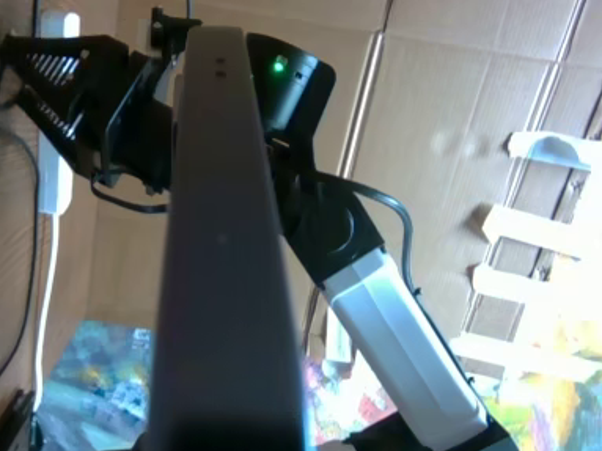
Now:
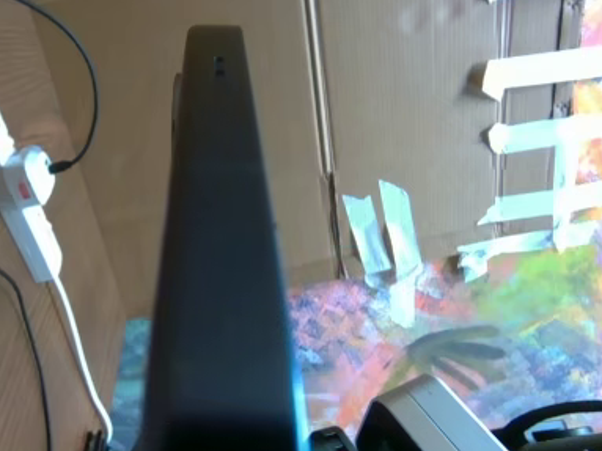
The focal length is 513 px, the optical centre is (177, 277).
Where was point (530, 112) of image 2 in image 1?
[514, 265]
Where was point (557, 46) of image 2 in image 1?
[552, 215]
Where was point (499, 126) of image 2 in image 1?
[485, 266]
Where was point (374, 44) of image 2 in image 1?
[405, 151]
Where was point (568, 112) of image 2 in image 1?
[544, 277]
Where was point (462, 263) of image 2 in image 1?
hidden
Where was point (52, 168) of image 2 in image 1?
hidden
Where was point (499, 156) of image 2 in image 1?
[476, 294]
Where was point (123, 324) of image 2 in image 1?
[78, 321]
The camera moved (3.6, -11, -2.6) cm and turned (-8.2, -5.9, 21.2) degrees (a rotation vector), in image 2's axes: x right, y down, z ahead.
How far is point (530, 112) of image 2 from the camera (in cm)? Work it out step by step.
Same point in image 1: (514, 265)
Lens distortion: small
Without the rotation = (514, 265) rotated by (8.2, 5.9, -21.2) degrees = (562, 42)
Disparity in y = 42 - 112 = -70 px
Pixels from centre = 42 - 277 = -235 px
Depth = (focal length * move down - pixels from centre * move ahead) / disparity = (513 * (-11) - (-235) * (-2.6)) / (-70) = (-5643 - 611) / (-70) = -6254 / (-70) = 89.3 cm
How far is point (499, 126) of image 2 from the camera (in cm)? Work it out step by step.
Same point in image 1: (485, 266)
Lens distortion: small
Without the rotation = (485, 266) rotated by (8.2, 5.9, -21.2) degrees = (530, 57)
Disparity in y = 57 - 126 = -69 px
Pixels from centre = 57 - 277 = -220 px
Depth = (focal length * move down - pixels from centre * move ahead) / disparity = (513 * (-11) - (-220) * (-2.6)) / (-69) = (-5643 - 572) / (-69) = -6215 / (-69) = 90.1 cm
